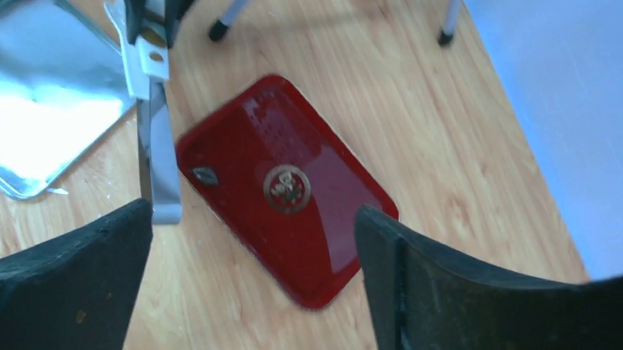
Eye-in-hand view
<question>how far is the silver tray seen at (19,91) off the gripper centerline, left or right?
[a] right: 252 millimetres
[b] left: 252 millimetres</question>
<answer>[b]</answer>
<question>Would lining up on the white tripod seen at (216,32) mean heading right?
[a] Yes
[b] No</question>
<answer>[b]</answer>
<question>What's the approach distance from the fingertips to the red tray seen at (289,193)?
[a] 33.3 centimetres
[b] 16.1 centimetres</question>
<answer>[b]</answer>
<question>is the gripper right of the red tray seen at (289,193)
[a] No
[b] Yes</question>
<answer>[a]</answer>
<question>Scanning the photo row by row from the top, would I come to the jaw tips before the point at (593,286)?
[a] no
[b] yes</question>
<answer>[b]</answer>
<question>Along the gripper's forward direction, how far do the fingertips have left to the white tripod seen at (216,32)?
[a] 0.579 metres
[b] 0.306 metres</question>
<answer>[b]</answer>
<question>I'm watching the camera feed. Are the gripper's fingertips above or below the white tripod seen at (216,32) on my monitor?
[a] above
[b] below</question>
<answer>[b]</answer>
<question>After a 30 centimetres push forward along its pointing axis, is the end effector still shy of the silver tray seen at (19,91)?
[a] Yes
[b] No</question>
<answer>[b]</answer>
